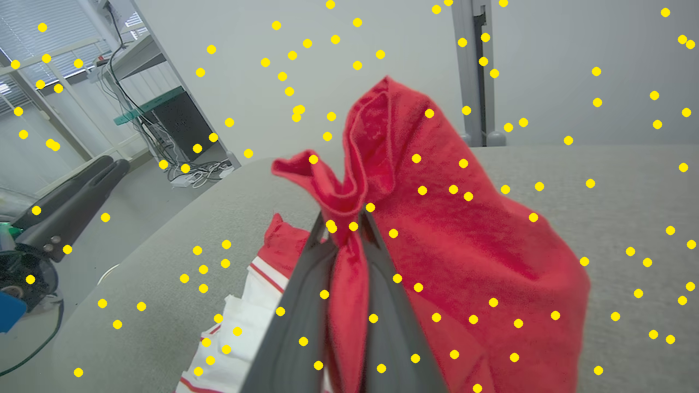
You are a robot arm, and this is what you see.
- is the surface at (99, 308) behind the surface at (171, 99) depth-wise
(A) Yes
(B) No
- (B) No
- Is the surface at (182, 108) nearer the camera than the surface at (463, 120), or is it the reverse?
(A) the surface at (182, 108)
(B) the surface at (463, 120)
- (B) the surface at (463, 120)
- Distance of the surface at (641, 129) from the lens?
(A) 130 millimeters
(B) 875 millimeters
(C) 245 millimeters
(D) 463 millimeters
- (D) 463 millimeters
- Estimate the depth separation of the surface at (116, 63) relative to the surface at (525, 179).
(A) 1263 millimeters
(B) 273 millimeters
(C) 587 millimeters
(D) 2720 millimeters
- (A) 1263 millimeters
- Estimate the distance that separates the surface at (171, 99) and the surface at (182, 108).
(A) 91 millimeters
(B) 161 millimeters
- (A) 91 millimeters
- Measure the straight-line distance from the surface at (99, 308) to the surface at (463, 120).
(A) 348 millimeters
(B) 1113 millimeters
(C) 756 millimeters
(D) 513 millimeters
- (C) 756 millimeters
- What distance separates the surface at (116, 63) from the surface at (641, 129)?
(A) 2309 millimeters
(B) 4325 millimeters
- (A) 2309 millimeters
